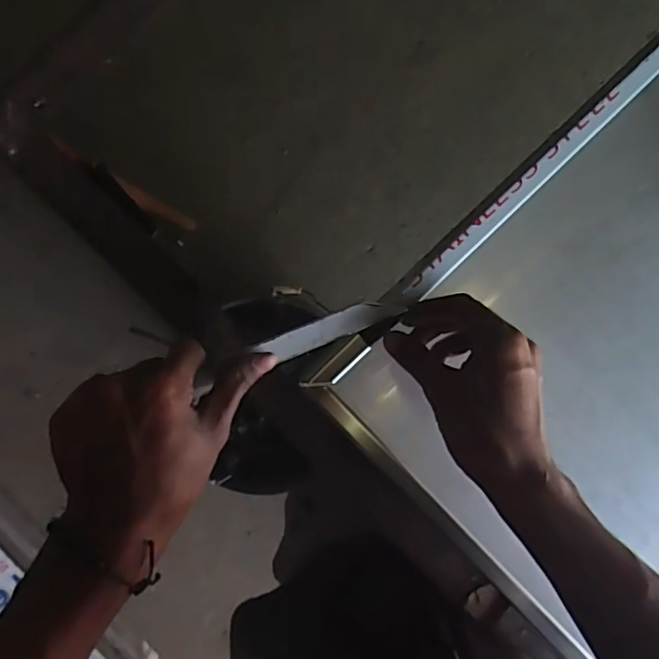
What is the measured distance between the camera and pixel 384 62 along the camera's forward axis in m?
1.164

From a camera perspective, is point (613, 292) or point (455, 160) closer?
point (613, 292)

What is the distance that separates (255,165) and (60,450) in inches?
38.92

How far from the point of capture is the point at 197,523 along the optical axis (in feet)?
4.173

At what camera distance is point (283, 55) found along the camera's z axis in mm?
1154

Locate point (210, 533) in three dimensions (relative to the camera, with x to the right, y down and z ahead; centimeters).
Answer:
(-26.4, 45.3, 127.8)

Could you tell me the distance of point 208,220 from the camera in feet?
4.101

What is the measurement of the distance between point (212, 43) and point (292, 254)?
44.6 cm

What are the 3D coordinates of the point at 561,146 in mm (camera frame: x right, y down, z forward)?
(167, -132, 414)

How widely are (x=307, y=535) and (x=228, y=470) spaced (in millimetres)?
258

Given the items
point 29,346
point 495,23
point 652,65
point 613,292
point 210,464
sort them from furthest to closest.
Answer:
point 29,346
point 495,23
point 613,292
point 652,65
point 210,464

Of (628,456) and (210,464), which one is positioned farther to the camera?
(628,456)

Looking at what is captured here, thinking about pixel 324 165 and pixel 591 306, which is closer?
pixel 591 306

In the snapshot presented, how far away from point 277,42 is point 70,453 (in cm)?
103.6

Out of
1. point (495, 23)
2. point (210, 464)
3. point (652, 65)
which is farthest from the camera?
point (495, 23)

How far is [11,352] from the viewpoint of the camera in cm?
132.4

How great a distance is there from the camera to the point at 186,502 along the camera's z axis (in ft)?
1.093

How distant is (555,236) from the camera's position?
482 millimetres

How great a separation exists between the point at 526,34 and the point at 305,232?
2.055ft

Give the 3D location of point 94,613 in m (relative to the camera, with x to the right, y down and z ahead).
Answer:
(-0.123, 0.149, 0.300)

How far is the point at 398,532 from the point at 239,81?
981 mm

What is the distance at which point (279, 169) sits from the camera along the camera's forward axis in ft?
4.035

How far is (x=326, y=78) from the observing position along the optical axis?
1169 millimetres
